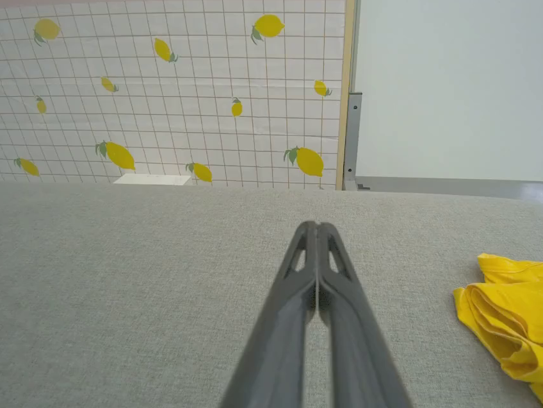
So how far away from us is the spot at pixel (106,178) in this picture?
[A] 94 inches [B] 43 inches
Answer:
[B] 43 inches
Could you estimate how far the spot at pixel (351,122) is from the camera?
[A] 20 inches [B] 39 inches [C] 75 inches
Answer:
[B] 39 inches
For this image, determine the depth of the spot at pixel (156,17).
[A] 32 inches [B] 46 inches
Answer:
[A] 32 inches
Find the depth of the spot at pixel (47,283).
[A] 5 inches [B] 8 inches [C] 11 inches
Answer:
[C] 11 inches
